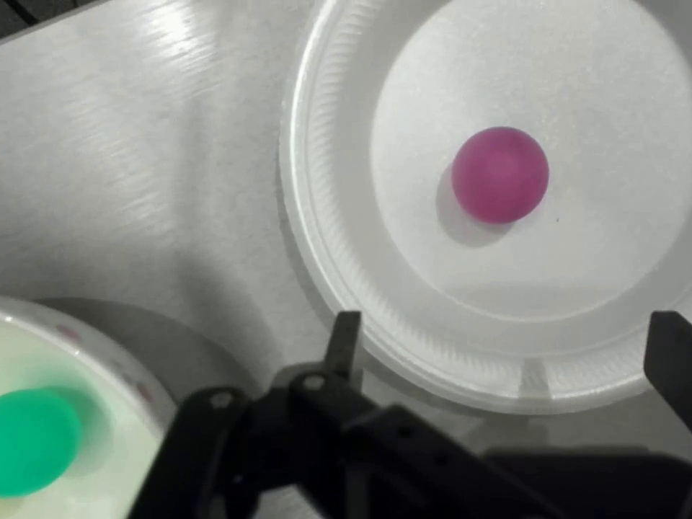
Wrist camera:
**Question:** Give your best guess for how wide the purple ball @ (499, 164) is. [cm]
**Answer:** 3.7 centimeters

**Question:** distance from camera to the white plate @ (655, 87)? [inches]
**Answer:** 9.2 inches

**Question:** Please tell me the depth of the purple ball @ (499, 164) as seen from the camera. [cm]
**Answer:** 20.3 centimeters

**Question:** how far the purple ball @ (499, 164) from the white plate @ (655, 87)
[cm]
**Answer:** 9.1 centimeters

